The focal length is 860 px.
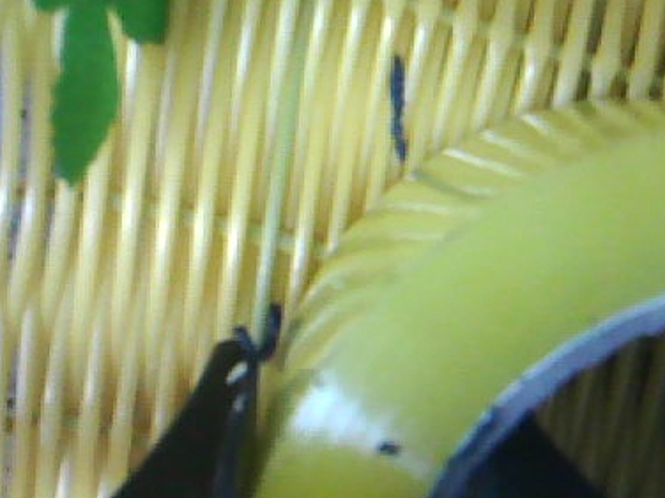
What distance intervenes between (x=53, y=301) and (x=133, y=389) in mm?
19

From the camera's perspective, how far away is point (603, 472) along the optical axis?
0.461 ft

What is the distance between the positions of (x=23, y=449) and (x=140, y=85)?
0.202ft

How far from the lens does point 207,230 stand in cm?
13.7

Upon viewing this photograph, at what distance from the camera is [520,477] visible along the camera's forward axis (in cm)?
7.8

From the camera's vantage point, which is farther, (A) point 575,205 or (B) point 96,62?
(B) point 96,62

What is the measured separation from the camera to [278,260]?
0.137 m

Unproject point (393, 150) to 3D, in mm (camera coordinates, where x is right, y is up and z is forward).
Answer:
(10, 15, 135)

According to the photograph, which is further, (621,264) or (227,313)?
(227,313)

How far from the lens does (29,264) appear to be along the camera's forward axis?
0.137 metres

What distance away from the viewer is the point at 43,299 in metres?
0.139

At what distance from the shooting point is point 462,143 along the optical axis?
130 mm

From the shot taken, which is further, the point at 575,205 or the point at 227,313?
the point at 227,313

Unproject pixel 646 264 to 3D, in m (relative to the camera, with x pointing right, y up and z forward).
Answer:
(0.028, -0.001, 0.080)

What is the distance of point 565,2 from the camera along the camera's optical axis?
0.131 m

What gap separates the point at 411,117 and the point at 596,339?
6.2cm

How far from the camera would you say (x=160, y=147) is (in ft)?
0.446

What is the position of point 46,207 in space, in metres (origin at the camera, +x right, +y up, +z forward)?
(-0.045, 0.007, 0.136)

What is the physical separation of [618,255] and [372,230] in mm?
41

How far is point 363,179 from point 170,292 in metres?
0.036
